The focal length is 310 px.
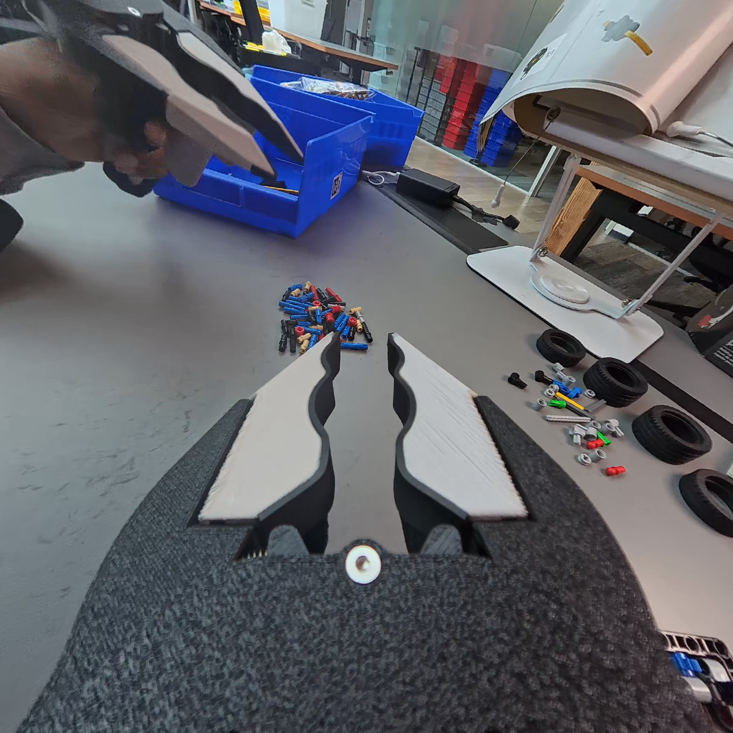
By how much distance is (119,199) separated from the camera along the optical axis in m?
0.356

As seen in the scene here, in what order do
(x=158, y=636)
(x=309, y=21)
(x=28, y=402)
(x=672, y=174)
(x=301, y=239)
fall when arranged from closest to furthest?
(x=158, y=636) → (x=28, y=402) → (x=672, y=174) → (x=301, y=239) → (x=309, y=21)

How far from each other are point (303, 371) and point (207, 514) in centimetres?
5.3

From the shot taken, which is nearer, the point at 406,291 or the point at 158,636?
the point at 158,636

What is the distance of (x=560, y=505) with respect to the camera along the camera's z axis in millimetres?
65

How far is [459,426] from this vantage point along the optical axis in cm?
8.5

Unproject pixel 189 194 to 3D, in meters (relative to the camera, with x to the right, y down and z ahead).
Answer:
(-0.201, -0.195, 0.349)

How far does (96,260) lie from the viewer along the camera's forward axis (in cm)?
27.4

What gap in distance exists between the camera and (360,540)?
16.0cm

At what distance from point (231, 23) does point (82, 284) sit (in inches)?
228.82

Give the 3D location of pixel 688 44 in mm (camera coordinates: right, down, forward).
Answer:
(238, -238, 227)

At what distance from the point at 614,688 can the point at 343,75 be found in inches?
183.98

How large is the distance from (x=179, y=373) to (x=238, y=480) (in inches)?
6.87

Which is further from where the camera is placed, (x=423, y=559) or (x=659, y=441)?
(x=659, y=441)

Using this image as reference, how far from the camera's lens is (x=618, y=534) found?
0.192m

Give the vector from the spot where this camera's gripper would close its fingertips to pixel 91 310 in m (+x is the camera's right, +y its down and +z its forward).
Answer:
(-0.210, -0.028, 0.081)

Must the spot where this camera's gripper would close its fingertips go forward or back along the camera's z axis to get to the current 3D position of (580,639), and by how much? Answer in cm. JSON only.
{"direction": "back", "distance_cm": 10.9}

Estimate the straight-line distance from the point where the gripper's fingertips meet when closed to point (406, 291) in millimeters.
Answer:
205

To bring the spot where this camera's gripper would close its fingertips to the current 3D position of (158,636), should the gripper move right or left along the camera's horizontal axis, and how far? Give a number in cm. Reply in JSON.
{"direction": "left", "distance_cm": 3.0}

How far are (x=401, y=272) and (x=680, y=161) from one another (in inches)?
9.68

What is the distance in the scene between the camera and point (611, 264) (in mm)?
2528

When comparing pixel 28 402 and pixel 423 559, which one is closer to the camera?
pixel 423 559

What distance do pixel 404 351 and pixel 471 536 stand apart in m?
0.069

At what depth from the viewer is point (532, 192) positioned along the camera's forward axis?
3.523m

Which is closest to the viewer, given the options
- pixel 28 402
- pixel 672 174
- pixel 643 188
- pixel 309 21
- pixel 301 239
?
pixel 28 402

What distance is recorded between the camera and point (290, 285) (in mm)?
305

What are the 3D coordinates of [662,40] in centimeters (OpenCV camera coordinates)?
(22.0, -24.3, 22.9)
